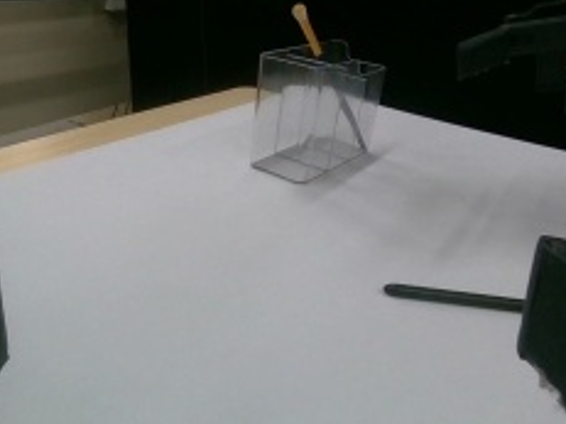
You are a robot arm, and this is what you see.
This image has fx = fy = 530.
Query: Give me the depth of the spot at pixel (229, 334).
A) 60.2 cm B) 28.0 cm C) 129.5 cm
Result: B
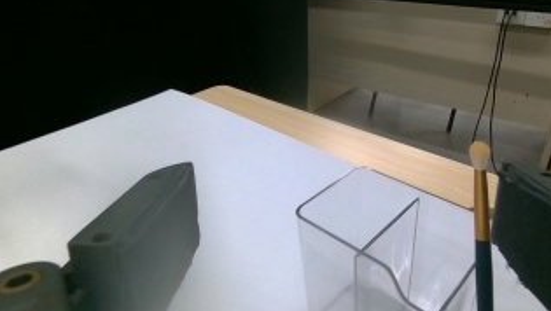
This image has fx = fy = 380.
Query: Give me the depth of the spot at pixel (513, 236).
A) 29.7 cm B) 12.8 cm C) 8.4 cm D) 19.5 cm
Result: C
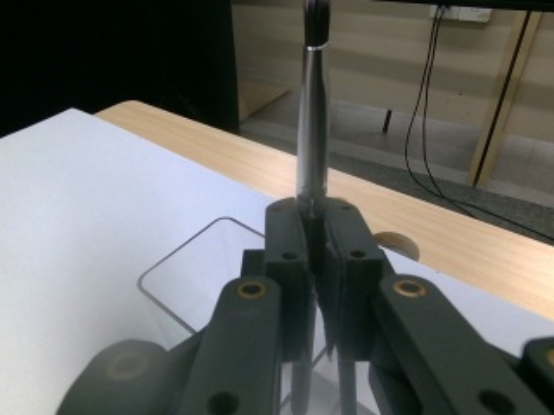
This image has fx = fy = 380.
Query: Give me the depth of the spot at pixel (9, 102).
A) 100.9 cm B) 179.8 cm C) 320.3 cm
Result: A
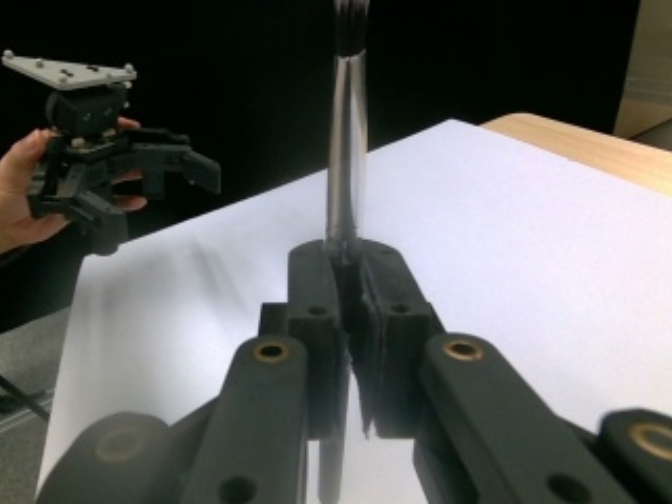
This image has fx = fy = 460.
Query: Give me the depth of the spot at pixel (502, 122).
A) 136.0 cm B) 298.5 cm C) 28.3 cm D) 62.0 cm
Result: D
